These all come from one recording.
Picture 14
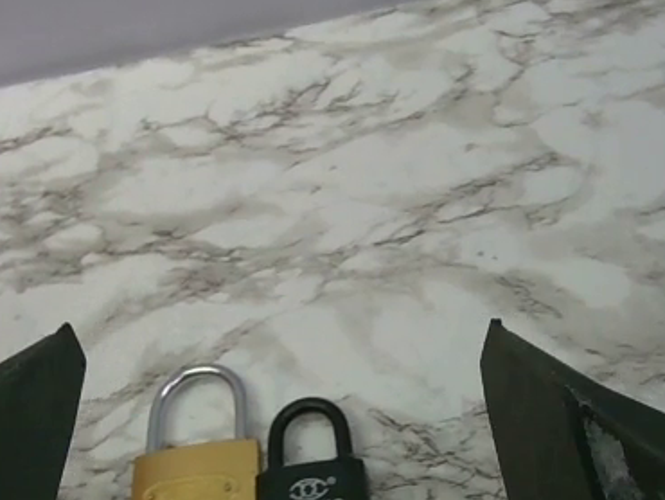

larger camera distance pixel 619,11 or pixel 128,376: pixel 619,11
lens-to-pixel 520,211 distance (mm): 420
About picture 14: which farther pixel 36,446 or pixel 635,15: pixel 635,15
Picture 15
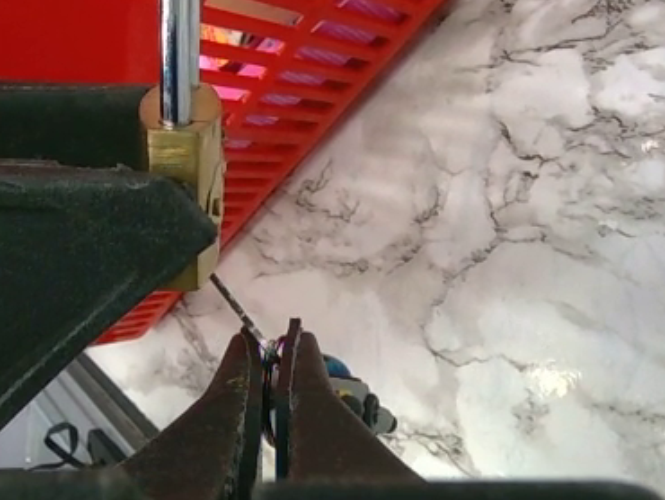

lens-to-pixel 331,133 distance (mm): 365
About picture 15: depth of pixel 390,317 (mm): 325
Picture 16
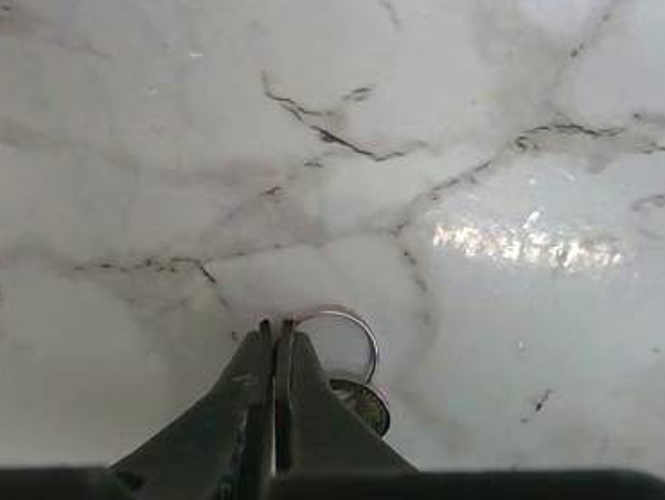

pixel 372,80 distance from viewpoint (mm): 134
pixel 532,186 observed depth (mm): 141
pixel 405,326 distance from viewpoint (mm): 151
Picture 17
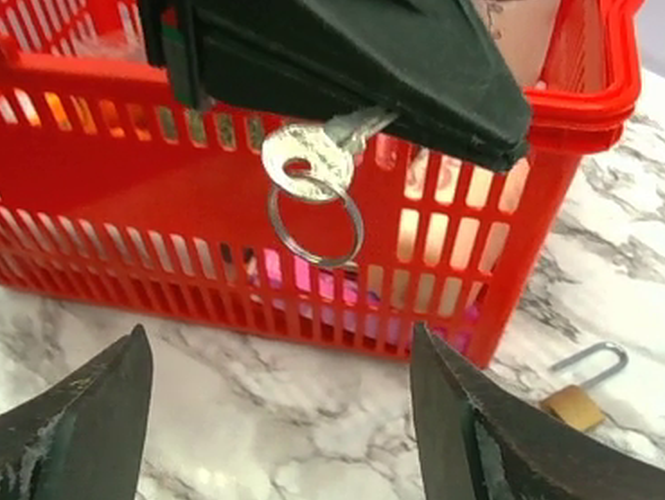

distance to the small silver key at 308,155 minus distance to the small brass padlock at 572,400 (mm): -298
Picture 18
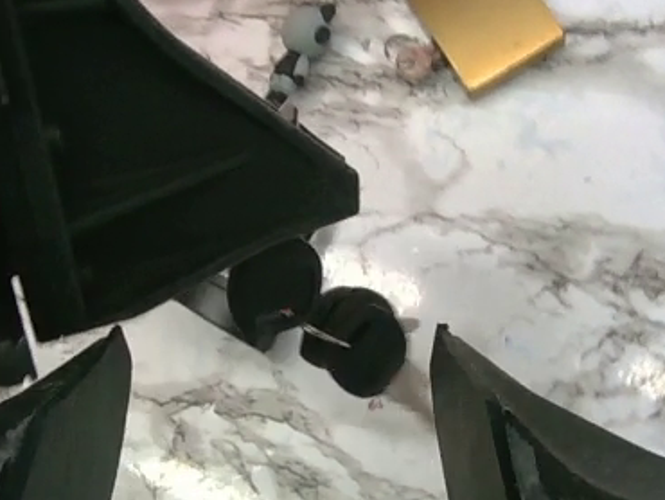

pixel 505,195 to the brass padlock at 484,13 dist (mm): 87
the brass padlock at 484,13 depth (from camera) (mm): 337
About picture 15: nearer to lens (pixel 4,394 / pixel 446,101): pixel 4,394
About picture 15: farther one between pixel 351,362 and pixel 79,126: pixel 351,362
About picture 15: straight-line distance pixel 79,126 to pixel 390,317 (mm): 221
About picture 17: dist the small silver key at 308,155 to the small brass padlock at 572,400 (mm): 356
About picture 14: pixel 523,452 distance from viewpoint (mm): 124
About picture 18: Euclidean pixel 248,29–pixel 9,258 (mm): 300
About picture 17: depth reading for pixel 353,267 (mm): 412
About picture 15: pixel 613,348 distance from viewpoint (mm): 240
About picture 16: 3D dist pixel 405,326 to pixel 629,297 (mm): 47
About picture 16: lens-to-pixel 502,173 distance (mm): 140
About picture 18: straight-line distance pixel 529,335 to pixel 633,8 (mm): 162
